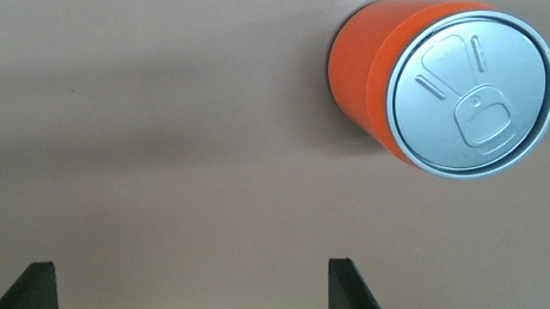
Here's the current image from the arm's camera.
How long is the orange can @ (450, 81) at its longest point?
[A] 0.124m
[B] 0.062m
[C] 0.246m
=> C
